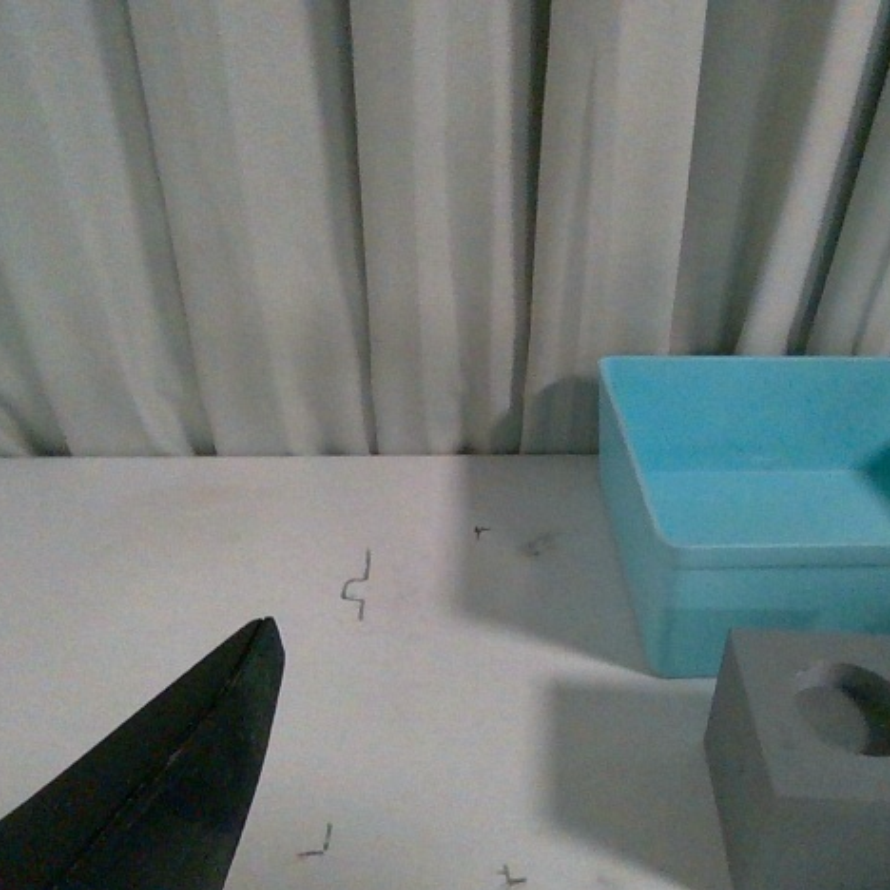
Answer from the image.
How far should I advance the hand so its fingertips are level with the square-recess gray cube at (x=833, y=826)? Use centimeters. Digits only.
10.2
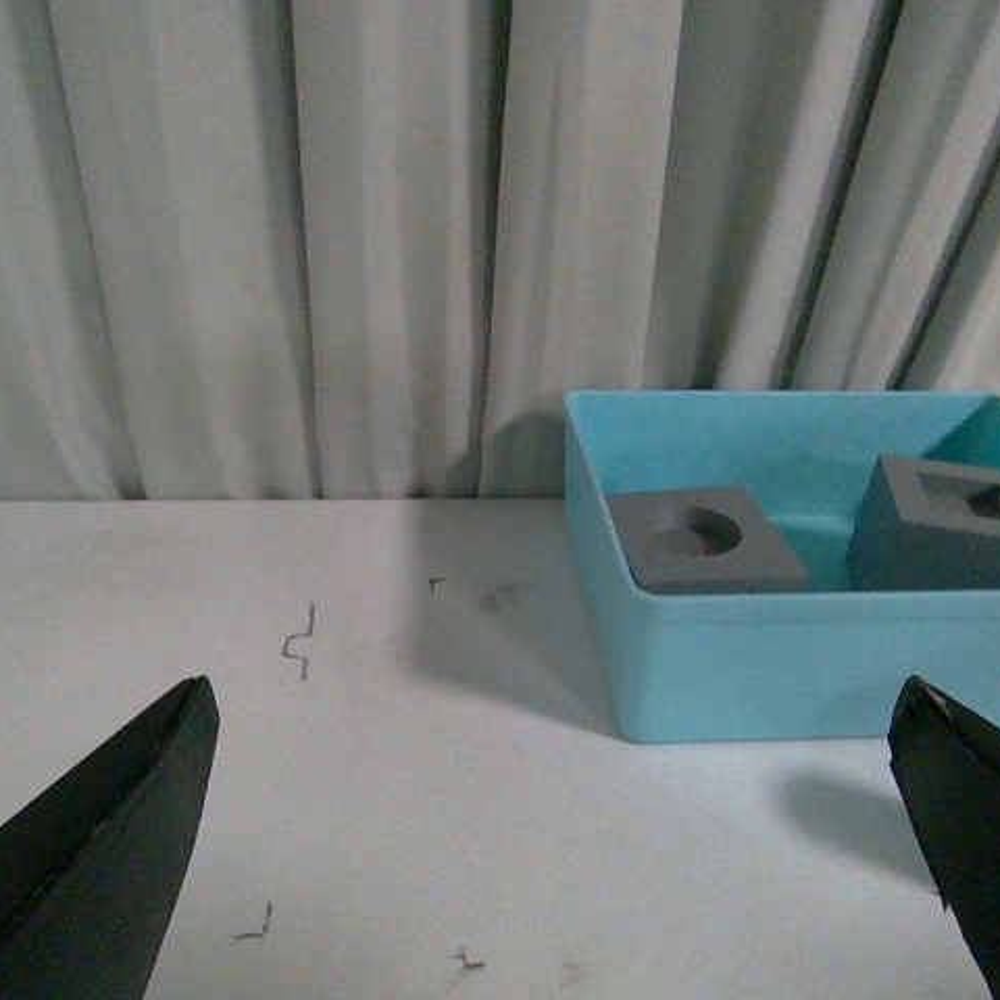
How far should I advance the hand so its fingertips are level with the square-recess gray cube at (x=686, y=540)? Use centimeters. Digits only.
32.8
